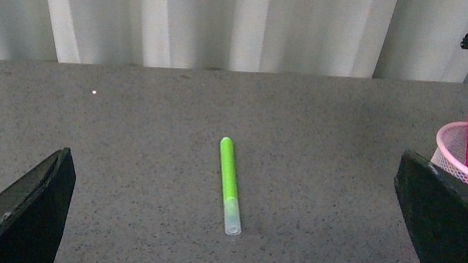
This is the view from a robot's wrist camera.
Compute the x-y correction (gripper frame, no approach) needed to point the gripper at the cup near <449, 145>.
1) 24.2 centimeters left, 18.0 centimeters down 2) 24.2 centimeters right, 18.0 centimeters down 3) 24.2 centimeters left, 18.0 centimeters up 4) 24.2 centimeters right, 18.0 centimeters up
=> 2
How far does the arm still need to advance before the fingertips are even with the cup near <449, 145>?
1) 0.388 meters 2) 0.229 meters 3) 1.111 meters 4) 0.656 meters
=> 2
